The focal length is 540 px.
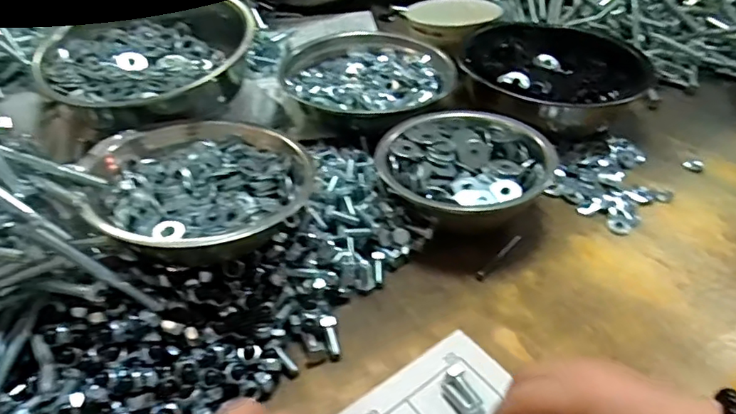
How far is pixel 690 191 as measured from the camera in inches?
23.97

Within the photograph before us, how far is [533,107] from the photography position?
0.661 m

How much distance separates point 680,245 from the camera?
541 millimetres

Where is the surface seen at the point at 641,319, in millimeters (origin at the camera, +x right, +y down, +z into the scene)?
(239, 99, 468)

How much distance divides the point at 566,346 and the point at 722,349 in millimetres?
126

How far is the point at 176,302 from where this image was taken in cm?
40.7

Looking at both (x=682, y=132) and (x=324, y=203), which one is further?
(x=682, y=132)

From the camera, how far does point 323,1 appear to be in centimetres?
100.4

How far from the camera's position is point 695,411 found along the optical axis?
270 millimetres

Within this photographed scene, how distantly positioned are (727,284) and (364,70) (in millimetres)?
496

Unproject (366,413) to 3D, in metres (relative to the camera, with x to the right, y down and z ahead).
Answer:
(-0.001, 0.150, 0.388)

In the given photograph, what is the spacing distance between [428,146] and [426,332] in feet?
0.661

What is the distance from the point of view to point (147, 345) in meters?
0.396

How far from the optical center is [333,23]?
941 millimetres

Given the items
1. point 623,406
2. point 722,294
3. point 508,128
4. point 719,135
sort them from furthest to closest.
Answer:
point 719,135, point 508,128, point 722,294, point 623,406

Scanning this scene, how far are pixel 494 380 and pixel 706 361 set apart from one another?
18.0cm

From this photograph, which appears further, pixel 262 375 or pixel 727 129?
pixel 727 129

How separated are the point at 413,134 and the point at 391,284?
0.173 meters

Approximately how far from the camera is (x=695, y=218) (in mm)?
573

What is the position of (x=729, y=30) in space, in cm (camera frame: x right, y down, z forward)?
(57.2, -28.0, 84.8)

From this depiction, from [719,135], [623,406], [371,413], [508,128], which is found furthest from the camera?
[719,135]

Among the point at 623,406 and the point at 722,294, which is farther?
the point at 722,294

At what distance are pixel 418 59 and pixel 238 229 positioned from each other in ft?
1.354
